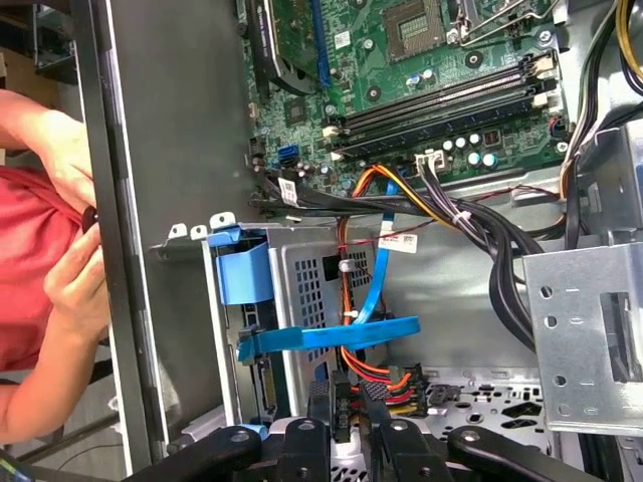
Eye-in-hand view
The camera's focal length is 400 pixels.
point [333, 188] depth (from camera): 333 mm.
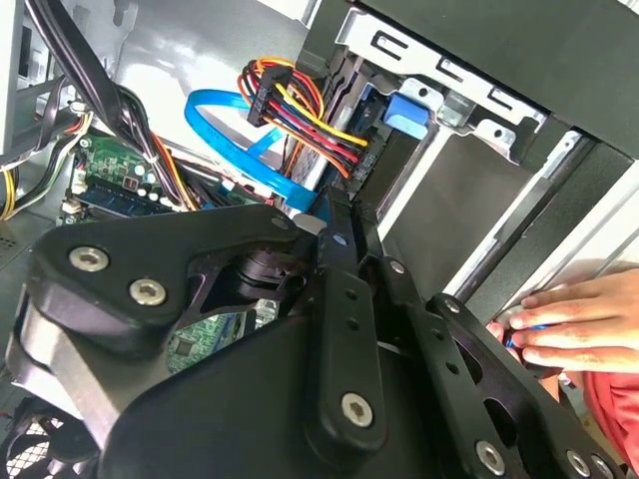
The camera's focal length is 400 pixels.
point [144, 267] depth (from camera): 73 mm.
